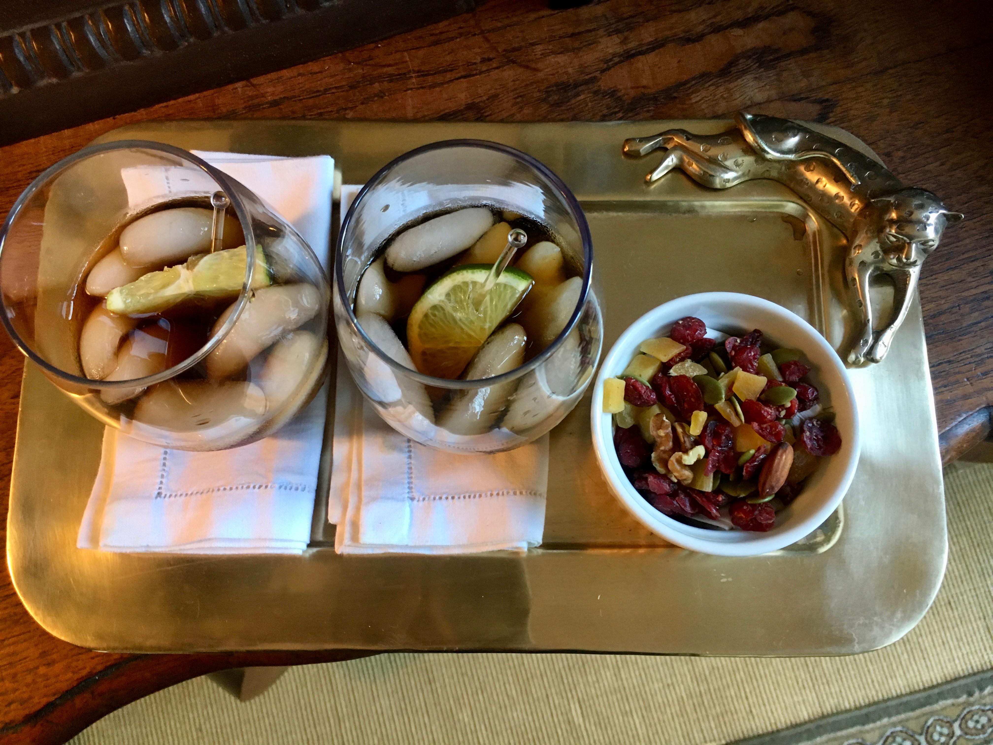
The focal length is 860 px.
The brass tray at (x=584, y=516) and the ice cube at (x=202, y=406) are 0.148 m apart.
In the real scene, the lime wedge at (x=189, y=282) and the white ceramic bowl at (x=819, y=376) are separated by 0.218 m, point to point.
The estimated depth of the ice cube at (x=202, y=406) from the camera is 0.264 m.
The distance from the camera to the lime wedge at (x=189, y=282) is 0.269 m.
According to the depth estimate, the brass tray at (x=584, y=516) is 0.330 m from the camera.
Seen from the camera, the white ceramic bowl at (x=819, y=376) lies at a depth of 0.309 m.
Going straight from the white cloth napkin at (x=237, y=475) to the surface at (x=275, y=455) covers 0.015 m.
